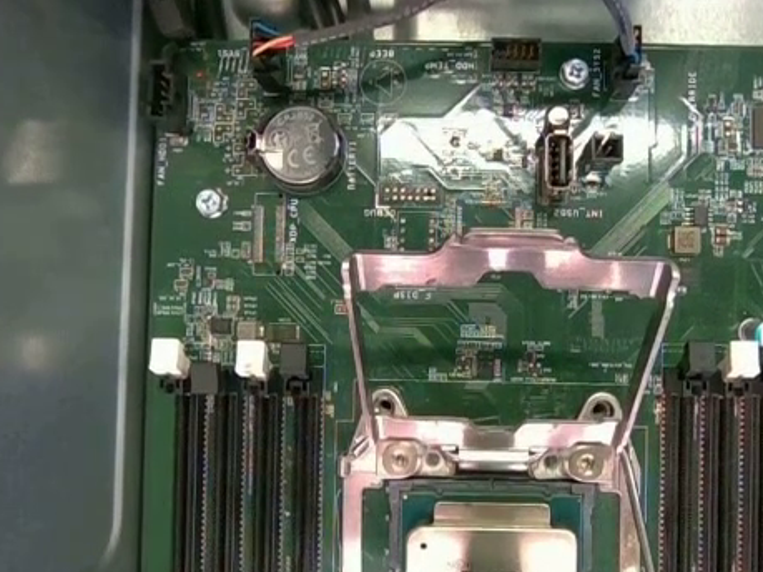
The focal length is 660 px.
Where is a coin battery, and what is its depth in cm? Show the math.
Pixel: (303, 143)
Edge pixels: (271, 116), (333, 179)
Apparent size = sqrt((333 - 271)**2 + (179 - 116)**2) = 88 px
Actual size ~ 2.2 cm
Distance from the camera = focal length * actual size / apparent size = 660 * 2.2 / 88 = 16.5 cm
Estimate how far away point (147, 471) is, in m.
0.17
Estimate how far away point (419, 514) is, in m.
0.16
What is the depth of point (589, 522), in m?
0.16
